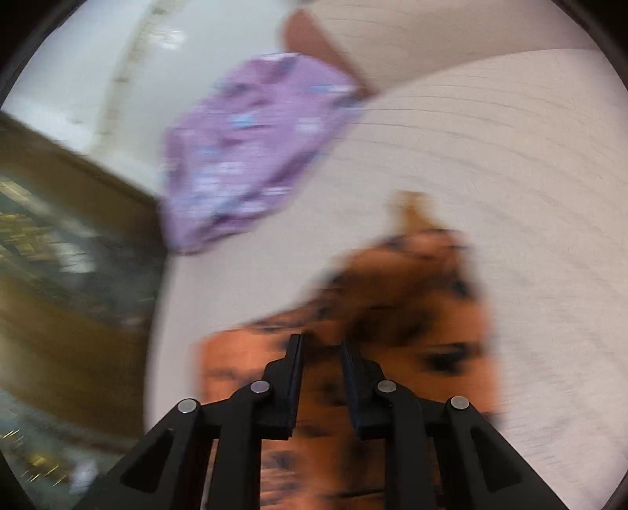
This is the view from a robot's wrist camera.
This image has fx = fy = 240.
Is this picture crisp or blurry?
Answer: Mostly blurry, especially the background.
Tell me how far into the scene the orange cloth near <393, 334> sits, measured from the camera. I need it in centimeters. A rough figure will do. Use a full sentence.
Answer: The depth of the orange cloth near <393, 334> is 11 cm.
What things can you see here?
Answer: A black two-fingered gripper, an orange cloth with dark markings, a purple patterned cloth, a pale lined surface and a dark brownish patterned area at the left.
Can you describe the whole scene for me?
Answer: A black gripper reaches in from the bottom towards a crumpled orange fabric with dark markings, lying on a pale surface with faint lines. A crumpled purple patterned fabric lies further away. At the left there is a dark brown and greyish area with some golden patches.
